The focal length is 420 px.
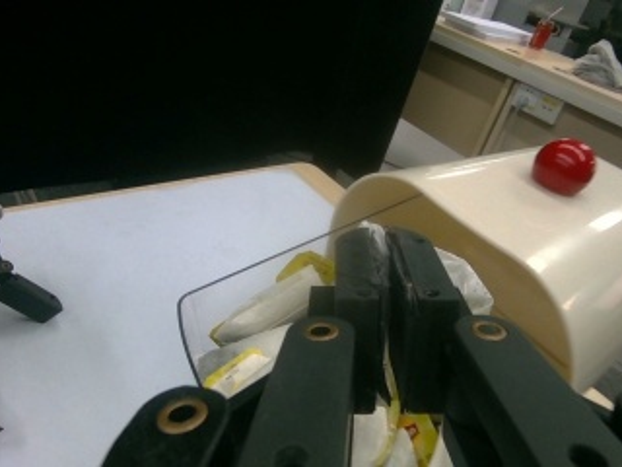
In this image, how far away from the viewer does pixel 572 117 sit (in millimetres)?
1312

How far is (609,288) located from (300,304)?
0.123m

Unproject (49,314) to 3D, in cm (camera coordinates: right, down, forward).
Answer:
(-19.3, 6.0, 32.5)

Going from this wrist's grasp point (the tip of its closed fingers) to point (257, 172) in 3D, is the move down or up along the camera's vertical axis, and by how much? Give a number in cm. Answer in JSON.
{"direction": "up", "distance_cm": 8.9}

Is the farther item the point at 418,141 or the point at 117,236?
the point at 418,141

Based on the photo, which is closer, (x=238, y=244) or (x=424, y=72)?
(x=238, y=244)

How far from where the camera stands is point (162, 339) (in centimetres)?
33.6

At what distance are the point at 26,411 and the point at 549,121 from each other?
1.553 meters

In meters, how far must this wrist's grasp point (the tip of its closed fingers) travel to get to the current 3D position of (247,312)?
0.097

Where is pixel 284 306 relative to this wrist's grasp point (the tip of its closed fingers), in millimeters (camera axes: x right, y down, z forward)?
(-28, 26, 81)

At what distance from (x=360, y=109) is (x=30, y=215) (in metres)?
1.001

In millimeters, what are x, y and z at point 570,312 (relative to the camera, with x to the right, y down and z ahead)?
(82, 25, 128)

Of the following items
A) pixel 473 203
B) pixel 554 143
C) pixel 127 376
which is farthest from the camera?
pixel 127 376

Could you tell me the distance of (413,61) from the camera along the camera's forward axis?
1262 millimetres

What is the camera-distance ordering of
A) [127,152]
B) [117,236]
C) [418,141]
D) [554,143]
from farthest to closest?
[418,141]
[127,152]
[117,236]
[554,143]

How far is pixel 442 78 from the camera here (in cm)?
165.4

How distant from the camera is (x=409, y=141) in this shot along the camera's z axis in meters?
2.461

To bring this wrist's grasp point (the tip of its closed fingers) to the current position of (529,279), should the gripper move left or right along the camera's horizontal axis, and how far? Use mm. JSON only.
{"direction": "right", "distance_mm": 55}

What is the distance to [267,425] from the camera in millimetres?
51

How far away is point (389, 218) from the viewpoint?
0.229 m

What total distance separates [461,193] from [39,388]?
0.294m

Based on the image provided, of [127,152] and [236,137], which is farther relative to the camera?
[236,137]

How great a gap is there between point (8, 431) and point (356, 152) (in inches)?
47.42

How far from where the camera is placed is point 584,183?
177mm

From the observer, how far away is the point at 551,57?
159.4cm

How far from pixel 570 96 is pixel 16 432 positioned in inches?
60.32

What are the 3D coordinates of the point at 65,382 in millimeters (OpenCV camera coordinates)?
(-166, 101, 296)
